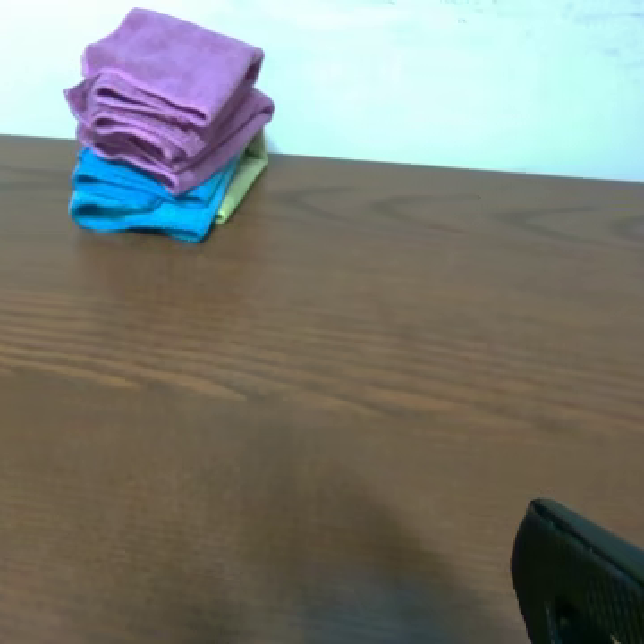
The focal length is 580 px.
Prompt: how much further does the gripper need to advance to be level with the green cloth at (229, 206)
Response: 415 mm

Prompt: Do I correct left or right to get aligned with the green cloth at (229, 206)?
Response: Left

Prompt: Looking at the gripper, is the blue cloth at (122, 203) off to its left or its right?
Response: Left

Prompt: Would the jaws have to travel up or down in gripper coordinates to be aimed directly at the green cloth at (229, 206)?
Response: Down

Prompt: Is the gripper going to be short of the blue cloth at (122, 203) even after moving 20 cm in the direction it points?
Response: Yes

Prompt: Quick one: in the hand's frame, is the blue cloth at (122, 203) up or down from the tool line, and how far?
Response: 43 mm down

